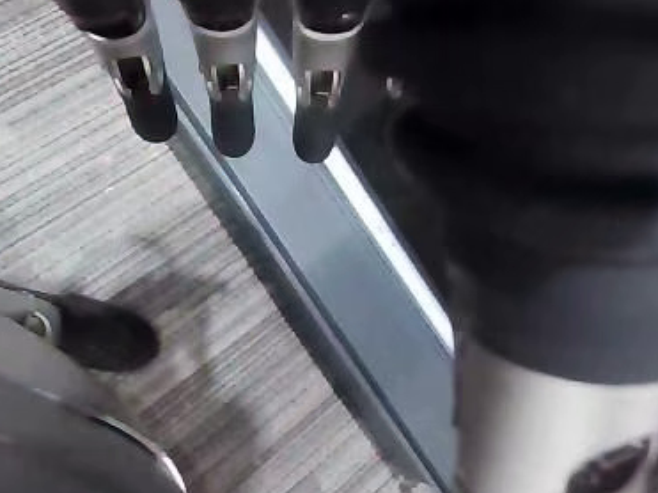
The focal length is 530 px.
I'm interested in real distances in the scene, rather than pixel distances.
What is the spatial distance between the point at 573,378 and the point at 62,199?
1.835 ft

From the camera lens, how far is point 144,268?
0.557 metres

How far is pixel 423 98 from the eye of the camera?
6.8cm

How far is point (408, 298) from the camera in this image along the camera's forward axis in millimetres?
497

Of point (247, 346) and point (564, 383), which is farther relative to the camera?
point (247, 346)

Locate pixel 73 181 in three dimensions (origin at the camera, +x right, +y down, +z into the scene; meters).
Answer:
(-0.265, -0.067, 0.546)

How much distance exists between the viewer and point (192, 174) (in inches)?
23.18

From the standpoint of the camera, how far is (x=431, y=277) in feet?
1.647

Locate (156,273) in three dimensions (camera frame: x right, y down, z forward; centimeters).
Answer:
(-18.3, 2.9, 56.0)

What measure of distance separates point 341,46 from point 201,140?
1.145 feet

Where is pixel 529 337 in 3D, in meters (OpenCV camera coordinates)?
(0.028, 0.013, 0.077)

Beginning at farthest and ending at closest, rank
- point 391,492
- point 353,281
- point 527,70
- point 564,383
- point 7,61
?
point 391,492 → point 7,61 → point 353,281 → point 564,383 → point 527,70

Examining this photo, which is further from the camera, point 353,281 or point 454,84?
point 353,281

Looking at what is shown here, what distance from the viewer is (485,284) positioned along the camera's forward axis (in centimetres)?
7.6

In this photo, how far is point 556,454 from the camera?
8.7 cm

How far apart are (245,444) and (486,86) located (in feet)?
1.836

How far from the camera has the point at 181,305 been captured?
563 mm

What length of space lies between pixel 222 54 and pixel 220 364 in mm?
469

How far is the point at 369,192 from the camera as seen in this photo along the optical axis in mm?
493

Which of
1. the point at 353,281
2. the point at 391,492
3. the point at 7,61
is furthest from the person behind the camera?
the point at 391,492

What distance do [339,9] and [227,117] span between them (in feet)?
0.225

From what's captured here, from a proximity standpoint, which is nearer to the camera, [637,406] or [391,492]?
[637,406]
